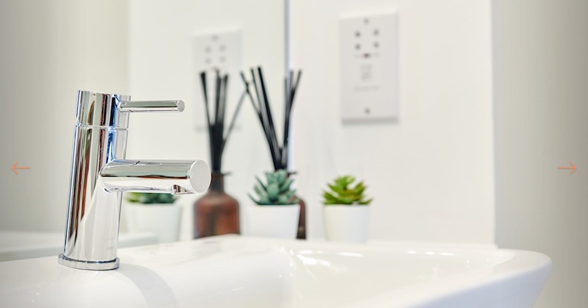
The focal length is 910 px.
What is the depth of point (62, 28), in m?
0.925
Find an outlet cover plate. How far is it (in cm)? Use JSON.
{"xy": [369, 67], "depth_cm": 119.8}
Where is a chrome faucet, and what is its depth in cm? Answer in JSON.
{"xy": [114, 177], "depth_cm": 78.4}
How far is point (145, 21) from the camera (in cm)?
104.8
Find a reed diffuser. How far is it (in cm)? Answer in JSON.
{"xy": [269, 124], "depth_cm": 113.1}
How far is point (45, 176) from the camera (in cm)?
90.2
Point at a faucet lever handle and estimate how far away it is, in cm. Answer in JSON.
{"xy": [150, 106], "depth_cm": 79.2}
